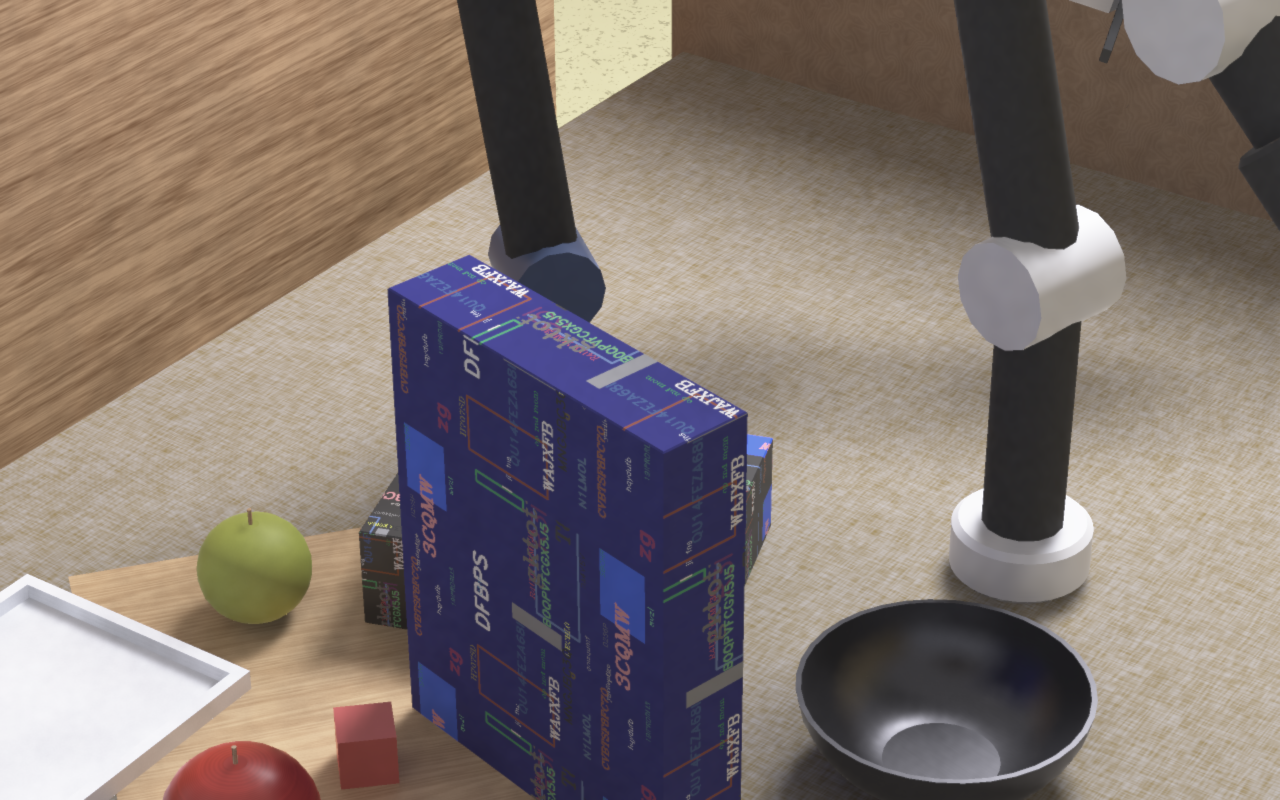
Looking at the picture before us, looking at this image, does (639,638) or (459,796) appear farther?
(459,796)

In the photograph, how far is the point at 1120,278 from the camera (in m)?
1.589

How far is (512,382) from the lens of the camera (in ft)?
4.540

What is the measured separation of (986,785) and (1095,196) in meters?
0.765

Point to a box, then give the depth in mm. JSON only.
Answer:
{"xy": [567, 545], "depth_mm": 1399}

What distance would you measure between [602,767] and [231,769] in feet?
0.618

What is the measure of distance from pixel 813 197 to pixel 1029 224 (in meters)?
0.557

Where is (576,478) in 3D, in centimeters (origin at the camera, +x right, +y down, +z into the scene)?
(-3.1, 3.8, 137.1)

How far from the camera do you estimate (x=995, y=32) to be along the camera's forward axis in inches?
60.08

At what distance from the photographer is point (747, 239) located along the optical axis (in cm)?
205.2

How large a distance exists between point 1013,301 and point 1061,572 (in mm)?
183

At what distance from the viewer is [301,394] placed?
6.140ft

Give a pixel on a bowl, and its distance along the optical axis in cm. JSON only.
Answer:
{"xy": [945, 701], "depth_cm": 157.4}

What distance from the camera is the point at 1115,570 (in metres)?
1.695

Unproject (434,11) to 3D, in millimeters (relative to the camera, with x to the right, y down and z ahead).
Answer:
(-166, -313, 2279)

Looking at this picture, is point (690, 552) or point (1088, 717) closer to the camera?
point (690, 552)

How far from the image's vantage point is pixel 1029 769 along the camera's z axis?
1452 mm

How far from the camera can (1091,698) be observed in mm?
1503

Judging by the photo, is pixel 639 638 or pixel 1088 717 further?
pixel 1088 717
